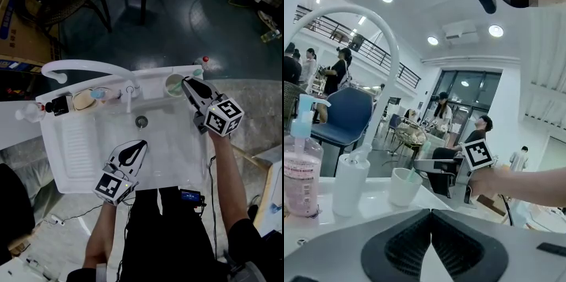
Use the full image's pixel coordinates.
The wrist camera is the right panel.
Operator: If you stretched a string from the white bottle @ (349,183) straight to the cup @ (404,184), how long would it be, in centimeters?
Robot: 12.8 cm.
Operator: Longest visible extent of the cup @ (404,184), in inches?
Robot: 3.9 in.
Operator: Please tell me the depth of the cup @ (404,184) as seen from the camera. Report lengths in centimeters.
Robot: 27.4 cm.
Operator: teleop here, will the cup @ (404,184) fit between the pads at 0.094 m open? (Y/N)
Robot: Y.
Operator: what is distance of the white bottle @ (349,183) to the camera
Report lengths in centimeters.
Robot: 17.5 cm.
